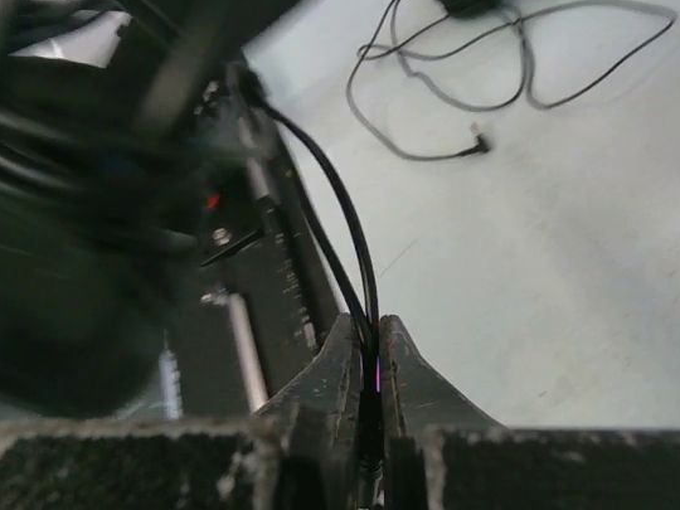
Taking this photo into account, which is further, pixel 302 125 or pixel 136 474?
pixel 302 125

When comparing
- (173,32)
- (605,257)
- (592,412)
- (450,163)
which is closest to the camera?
(173,32)

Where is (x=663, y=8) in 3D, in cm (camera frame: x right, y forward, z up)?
(24.5, 39.4, 18.7)

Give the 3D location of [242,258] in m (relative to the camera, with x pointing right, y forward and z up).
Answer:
(-0.082, 0.467, -0.003)

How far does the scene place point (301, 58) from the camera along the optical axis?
574 millimetres

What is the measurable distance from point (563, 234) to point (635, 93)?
12.2 cm

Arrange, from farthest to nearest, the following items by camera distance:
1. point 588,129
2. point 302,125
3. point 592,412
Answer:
point 302,125
point 588,129
point 592,412

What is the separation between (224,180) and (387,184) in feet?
0.562

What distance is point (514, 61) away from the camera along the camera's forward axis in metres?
0.437

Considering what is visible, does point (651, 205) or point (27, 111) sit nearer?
point (27, 111)

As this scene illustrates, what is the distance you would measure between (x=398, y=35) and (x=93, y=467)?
1.766 feet

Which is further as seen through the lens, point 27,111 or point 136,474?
point 27,111

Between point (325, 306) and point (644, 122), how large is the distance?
0.259 m

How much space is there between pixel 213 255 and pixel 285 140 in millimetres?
131

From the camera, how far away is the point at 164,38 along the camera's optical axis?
0.290ft

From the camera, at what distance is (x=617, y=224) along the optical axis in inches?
13.04

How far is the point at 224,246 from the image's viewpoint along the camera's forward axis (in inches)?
18.88

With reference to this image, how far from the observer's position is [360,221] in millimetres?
431

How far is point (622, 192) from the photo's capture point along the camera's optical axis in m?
0.340

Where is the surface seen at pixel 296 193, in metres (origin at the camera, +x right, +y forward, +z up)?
(-0.038, 0.485, 0.055)

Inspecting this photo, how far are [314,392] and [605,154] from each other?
33.9cm

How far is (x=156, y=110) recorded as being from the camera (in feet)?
0.301

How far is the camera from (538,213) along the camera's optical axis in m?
0.361
